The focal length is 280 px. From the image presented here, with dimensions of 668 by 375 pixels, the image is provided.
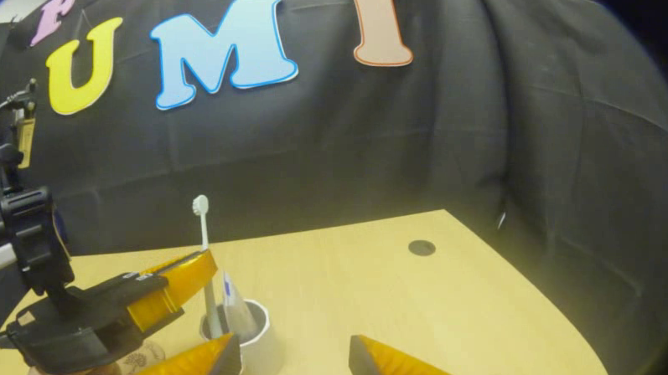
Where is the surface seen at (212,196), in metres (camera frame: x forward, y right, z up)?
(0.585, -0.283, -0.018)

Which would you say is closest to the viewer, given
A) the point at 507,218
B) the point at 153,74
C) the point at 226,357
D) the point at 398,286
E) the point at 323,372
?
the point at 226,357

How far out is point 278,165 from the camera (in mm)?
593

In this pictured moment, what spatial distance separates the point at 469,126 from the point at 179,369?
2.452ft

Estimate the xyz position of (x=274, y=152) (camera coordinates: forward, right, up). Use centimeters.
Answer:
(58.5, -13.0, 9.0)

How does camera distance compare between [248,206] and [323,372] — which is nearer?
[323,372]

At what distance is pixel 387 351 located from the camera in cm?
11.0

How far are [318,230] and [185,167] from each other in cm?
35.0

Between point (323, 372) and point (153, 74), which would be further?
point (153, 74)

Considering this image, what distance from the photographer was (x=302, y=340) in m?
0.283

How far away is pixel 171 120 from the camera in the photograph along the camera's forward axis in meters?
0.528

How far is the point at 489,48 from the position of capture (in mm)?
564

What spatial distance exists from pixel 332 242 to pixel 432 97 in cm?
45.6

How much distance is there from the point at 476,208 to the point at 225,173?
0.669 meters

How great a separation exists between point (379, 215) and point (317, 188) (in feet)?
0.570

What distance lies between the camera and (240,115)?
55.2 cm

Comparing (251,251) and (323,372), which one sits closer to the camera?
(323,372)

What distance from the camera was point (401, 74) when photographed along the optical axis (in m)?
0.576

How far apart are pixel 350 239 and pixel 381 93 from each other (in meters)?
0.378

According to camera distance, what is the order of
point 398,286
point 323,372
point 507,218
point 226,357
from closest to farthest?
point 226,357, point 323,372, point 398,286, point 507,218

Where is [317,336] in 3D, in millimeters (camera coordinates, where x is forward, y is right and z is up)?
(290, -16, -210)

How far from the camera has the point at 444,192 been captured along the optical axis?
26.24 inches

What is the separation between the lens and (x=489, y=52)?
0.568m
